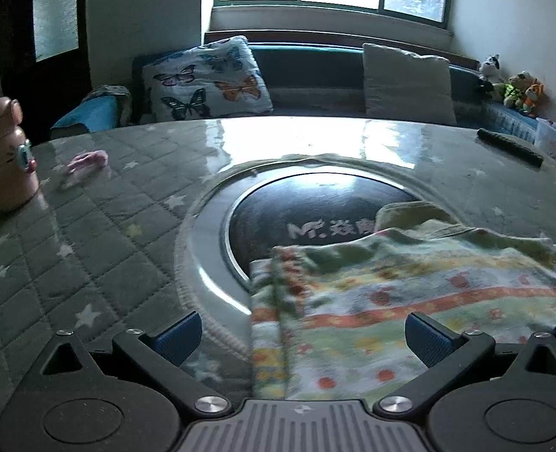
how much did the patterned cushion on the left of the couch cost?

i can't tell its price from a photo.

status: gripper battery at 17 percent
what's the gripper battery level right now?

17 percent

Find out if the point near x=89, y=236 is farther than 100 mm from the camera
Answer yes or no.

Yes

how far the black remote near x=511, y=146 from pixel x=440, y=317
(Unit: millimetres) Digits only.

551

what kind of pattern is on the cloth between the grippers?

stripes

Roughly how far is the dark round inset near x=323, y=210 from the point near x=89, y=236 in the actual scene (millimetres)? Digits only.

245

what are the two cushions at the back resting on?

a dark couch

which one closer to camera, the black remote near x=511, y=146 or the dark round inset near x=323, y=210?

dark round inset

